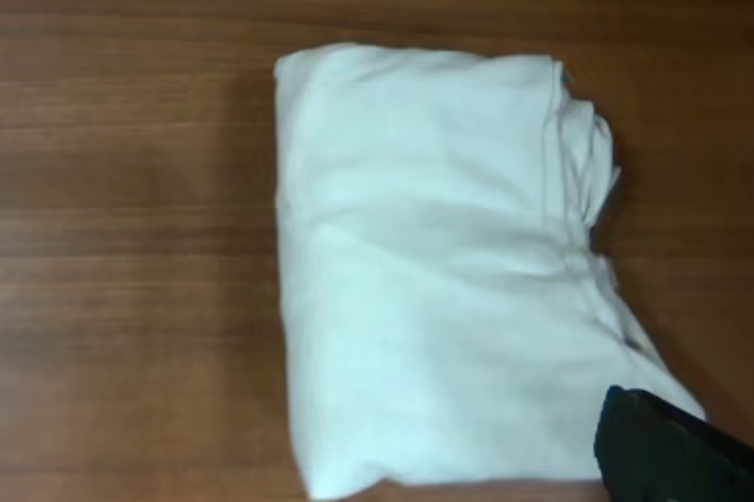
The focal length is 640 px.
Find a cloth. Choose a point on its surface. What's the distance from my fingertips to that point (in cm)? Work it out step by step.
Where the fingertips would meet: at (306, 415), depth ≈ 9.5 cm
Cloth: at (467, 338), depth ≈ 24.5 cm
Ahead = object depth - fingertip depth = 24.5 - 9.5 = 15.0 cm
Right of the fingertips ≈ 6.2 cm
Down from the fingertips ≈ 2.5 cm
Distance = √(ahead² + right² + down²) = √(15.0² + 6.2² + 2.5²) = 16.4 cm
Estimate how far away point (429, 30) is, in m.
0.349
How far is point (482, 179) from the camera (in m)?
0.268
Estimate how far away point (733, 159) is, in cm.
33.9
